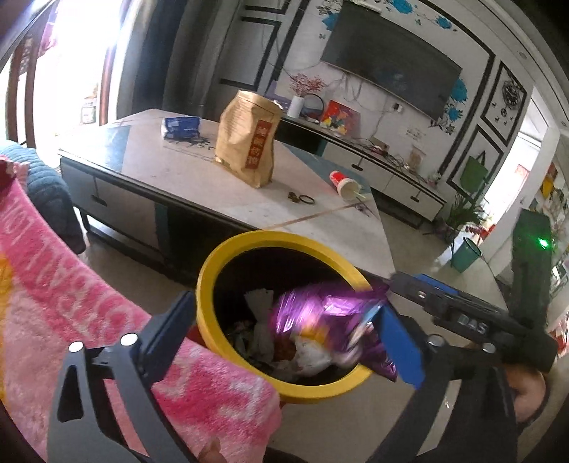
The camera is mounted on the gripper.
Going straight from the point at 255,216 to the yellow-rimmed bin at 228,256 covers 9 inches.
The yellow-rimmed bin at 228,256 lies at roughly 12 inches from the camera.
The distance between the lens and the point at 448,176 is 70 inches.
